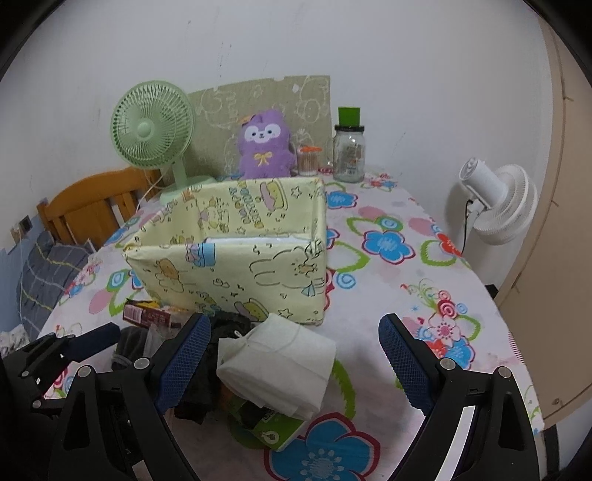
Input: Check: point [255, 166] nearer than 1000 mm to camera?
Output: yep
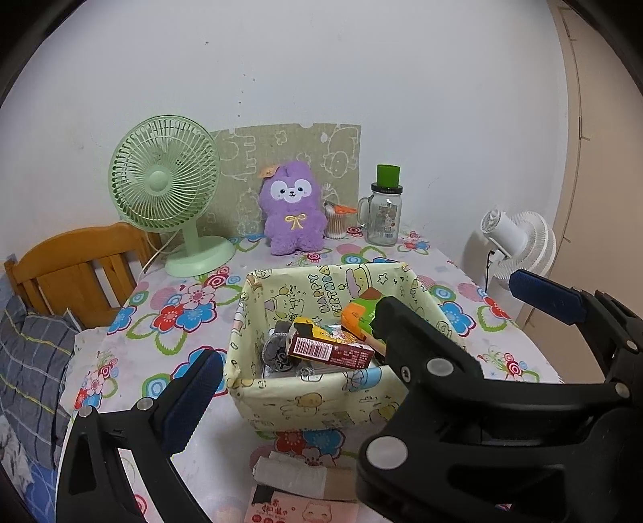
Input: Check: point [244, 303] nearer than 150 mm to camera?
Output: nope
